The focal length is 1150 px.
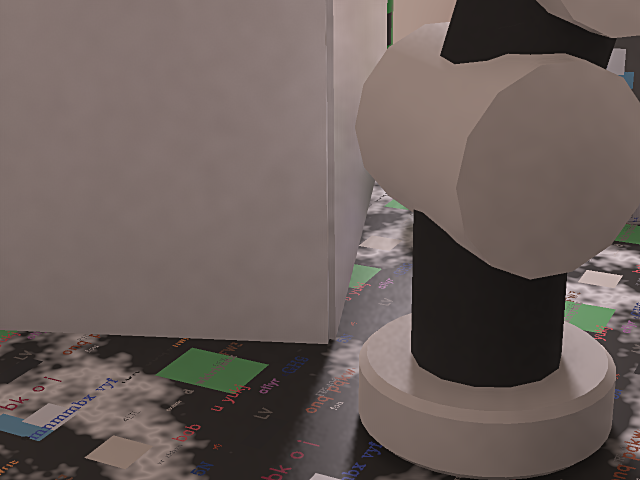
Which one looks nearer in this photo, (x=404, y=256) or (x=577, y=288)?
(x=577, y=288)

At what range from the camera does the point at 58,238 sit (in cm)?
64.7

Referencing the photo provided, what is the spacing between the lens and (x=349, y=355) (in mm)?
636

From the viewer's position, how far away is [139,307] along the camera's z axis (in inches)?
25.82

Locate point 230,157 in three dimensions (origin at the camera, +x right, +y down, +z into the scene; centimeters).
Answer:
(-4.8, -4.4, 61.7)

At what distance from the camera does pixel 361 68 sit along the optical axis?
2.523 ft

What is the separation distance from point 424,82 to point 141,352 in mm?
241

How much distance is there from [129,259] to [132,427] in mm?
116

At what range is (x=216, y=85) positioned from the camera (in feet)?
1.982

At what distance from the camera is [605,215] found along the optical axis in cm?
49.4

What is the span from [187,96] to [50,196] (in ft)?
0.326

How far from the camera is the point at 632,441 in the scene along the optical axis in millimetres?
547

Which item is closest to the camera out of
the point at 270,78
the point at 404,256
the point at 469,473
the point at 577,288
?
the point at 469,473

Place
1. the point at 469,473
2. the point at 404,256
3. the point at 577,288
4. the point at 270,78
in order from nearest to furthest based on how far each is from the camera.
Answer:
the point at 469,473
the point at 270,78
the point at 577,288
the point at 404,256

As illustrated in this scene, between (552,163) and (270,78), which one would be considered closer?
(552,163)

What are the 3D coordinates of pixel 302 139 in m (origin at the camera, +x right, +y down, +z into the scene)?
(-0.009, -0.053, 0.609)

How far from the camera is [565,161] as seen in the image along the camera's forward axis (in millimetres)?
477

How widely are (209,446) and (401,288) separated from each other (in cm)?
21.5

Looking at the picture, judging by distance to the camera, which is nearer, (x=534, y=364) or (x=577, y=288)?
(x=534, y=364)

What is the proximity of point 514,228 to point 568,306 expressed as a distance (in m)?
0.232

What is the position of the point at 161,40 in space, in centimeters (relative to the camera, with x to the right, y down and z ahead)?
(-8.3, -10.4, 59.9)

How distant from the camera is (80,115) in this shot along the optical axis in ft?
2.032

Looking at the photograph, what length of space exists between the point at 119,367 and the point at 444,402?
0.199m
